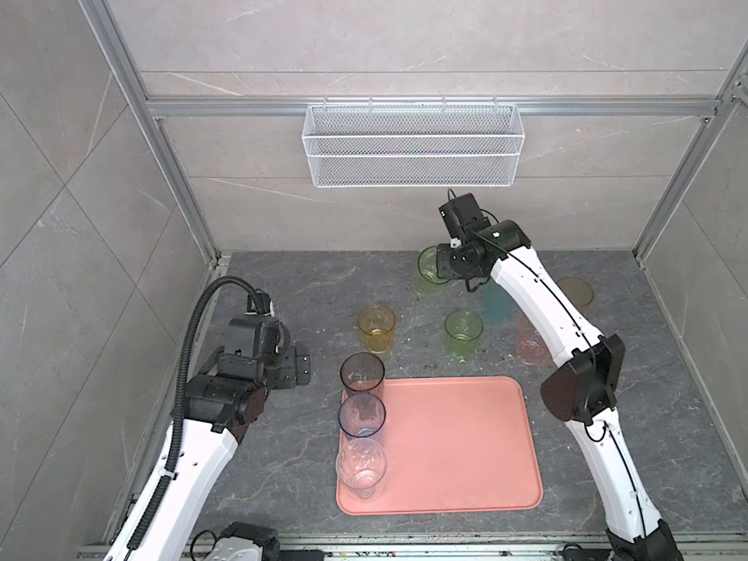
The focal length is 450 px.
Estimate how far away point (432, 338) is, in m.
1.060
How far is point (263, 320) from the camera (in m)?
0.575
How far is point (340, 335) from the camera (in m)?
1.074
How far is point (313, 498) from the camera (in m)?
0.831
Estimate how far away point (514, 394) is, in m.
0.958
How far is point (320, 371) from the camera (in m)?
1.005
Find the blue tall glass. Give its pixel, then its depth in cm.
(360, 417), 86.0 cm
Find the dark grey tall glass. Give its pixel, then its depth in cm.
(359, 368), 85.1 cm
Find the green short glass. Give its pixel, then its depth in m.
(463, 332), 1.047 m
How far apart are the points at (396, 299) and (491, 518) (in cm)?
54.0
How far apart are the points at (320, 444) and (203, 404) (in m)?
0.438
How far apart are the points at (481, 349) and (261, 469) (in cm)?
52.9
